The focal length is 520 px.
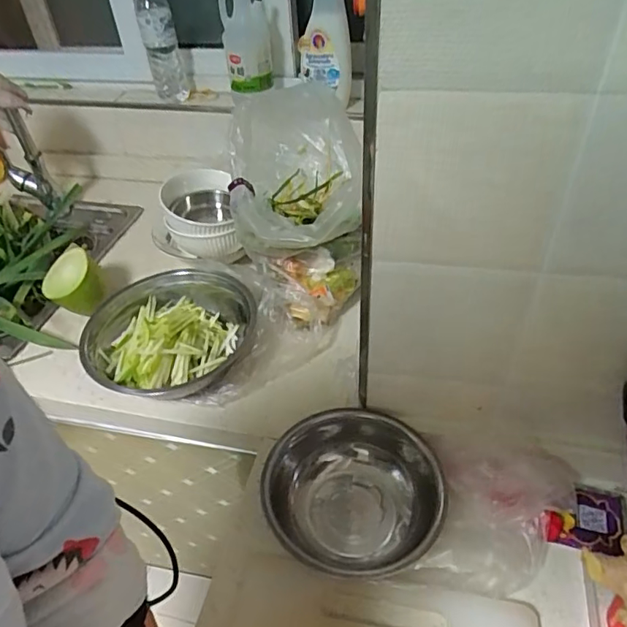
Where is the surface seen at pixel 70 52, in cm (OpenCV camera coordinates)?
(-53.4, -57.2, 114.8)

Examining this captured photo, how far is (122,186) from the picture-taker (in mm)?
1204

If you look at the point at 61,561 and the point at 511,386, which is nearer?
the point at 61,561

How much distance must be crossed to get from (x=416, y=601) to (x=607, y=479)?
10.39 inches

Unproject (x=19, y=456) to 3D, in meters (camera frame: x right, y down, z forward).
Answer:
(-0.149, 0.072, 0.265)

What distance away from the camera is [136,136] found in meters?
1.15

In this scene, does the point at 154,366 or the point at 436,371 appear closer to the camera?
the point at 436,371

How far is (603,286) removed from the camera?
454mm

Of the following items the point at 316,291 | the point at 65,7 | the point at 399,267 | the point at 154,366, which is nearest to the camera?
the point at 399,267

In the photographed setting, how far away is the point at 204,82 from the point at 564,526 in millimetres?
1086

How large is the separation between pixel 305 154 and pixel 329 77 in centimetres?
25.5

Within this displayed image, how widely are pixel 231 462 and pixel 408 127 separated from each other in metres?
0.57

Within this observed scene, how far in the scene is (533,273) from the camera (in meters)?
0.44

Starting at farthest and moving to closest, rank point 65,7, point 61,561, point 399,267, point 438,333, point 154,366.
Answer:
point 65,7, point 154,366, point 438,333, point 399,267, point 61,561

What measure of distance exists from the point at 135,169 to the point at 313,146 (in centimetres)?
58.2

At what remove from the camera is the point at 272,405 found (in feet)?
2.30

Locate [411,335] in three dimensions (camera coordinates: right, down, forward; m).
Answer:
(0.099, 0.023, 0.529)

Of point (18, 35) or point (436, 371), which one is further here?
point (18, 35)

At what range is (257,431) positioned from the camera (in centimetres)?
66.3

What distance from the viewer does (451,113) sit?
383 mm

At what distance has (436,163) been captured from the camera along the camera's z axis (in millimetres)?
417

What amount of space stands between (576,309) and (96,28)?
1080 mm

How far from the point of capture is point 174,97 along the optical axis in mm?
1077
